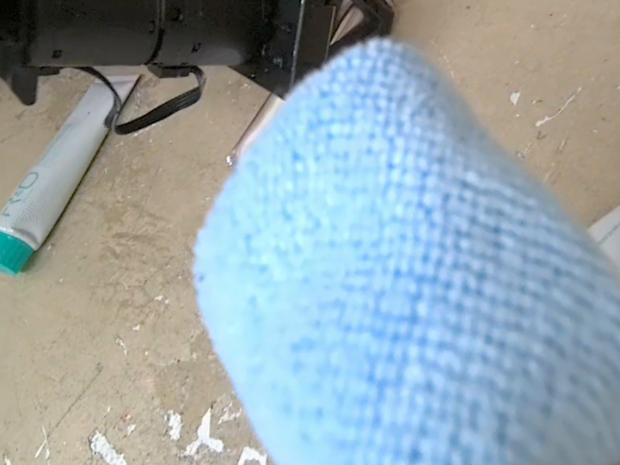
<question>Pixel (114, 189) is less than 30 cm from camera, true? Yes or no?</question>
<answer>no</answer>
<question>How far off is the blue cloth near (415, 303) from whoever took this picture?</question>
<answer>5.6 cm</answer>
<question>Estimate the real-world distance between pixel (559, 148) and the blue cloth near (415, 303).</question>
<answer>26.0 cm</answer>
